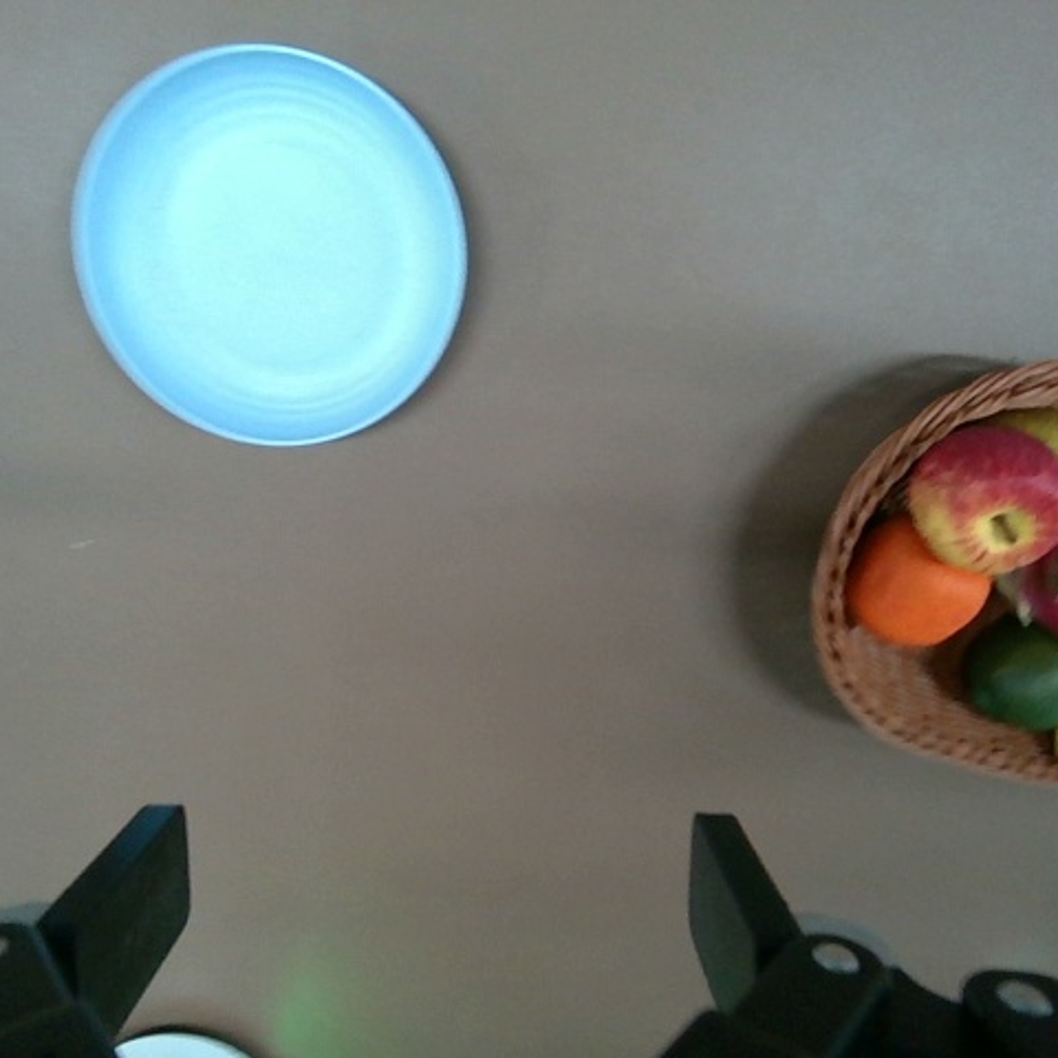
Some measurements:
Which would take less wrapping paper to cover completely, the blue plate near (x=270, y=236) or the orange fruit near (x=907, y=594)?
A) the orange fruit
B) the blue plate
A)
Would the NumPy slice img[:, img.shape[1] // 2:] include the apple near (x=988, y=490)?
A) yes
B) no
A)
Which half of the picture (left or right) would you mask so that the apple stays visible?
A) right
B) left
B)
